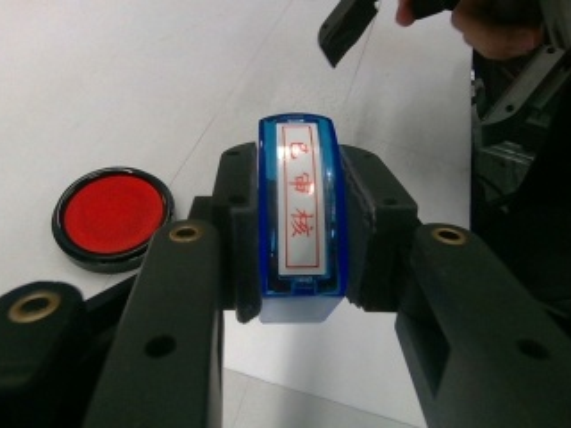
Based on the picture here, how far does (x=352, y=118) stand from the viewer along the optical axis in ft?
1.048

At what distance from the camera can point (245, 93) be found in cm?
32.1

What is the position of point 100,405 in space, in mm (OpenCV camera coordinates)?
(-22, 22, 44)

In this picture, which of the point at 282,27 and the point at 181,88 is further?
the point at 282,27

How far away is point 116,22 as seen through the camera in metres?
0.358

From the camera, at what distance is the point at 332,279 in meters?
0.099

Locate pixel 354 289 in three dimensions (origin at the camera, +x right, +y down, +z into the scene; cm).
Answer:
(1.7, 1.9, 9.6)

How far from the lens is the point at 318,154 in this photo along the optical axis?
10.5 cm

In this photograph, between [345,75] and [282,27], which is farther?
[282,27]

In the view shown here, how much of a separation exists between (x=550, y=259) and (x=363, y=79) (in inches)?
8.12

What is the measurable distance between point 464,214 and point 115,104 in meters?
0.271

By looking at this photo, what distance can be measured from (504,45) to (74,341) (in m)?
0.203

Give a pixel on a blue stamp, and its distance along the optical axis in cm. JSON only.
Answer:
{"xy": [298, 214], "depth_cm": 9.9}

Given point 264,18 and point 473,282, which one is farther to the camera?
point 264,18

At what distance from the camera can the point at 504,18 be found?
0.590ft

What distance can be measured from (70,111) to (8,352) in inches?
11.03

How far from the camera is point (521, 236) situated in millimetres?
282

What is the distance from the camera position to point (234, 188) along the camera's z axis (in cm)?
9.2
